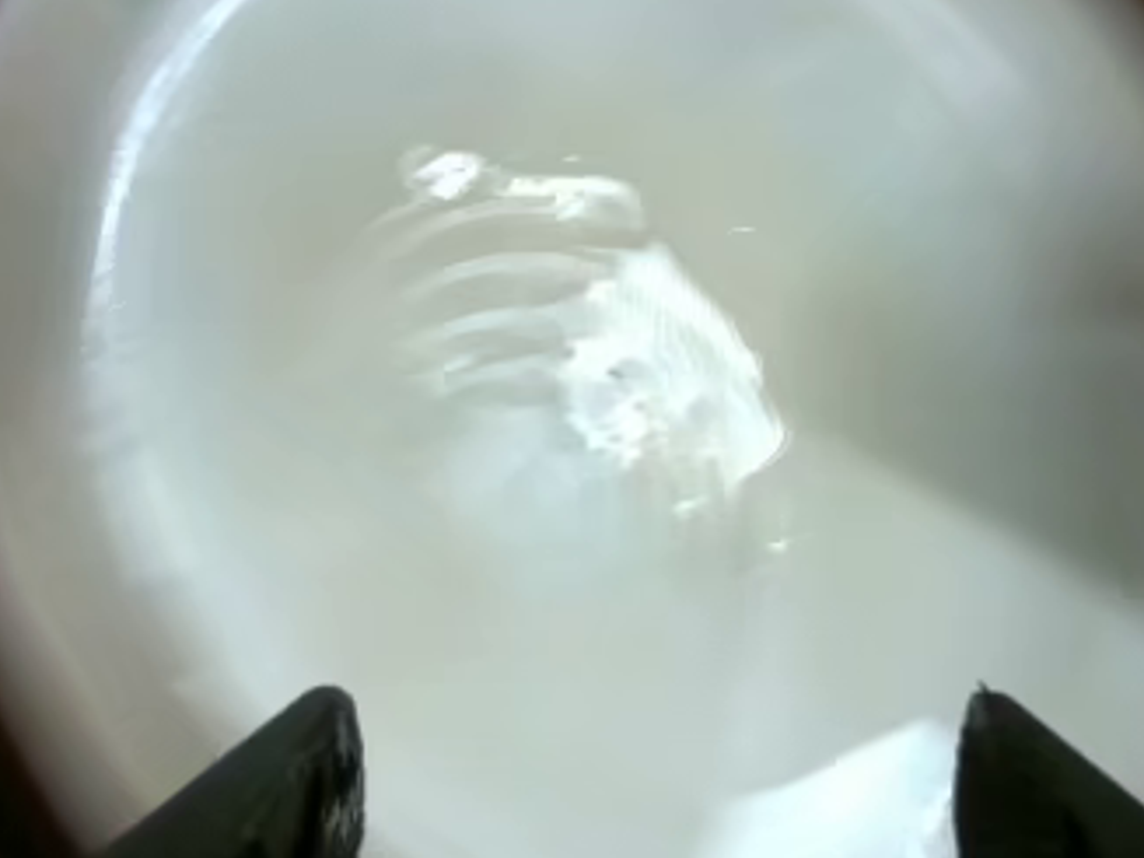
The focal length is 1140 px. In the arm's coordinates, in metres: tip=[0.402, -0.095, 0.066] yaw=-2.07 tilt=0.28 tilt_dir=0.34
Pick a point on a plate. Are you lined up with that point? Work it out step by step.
Plate: pixel (638, 334)
Where the gripper would land: (761, 469)
Error right in the image ≈ -0.018 m
Error up in the image ≈ 0.018 m
Image right, in the arm's axes = (cos(yaw), sin(yaw)) = (cos(-2.07), sin(-2.07)) = (-0.479, -0.878)
Image up, in the arm's axes = (-sin(yaw), cos(yaw)) = (0.878, -0.479)
Move = error right × image right + error up × image up = -0.018 × (-0.479, -0.878) + 0.018 × (0.878, -0.479) = (0.024, 0.007) m
Goal = tip + move = (0.402, -0.095) + (0.024, 0.007) = (0.426, -0.088) m
Distance to move = √(0.024² + 0.007²) = 0.025 m
Lined up (within 0.02 m)? 0.025 ≥ 0.02, so no
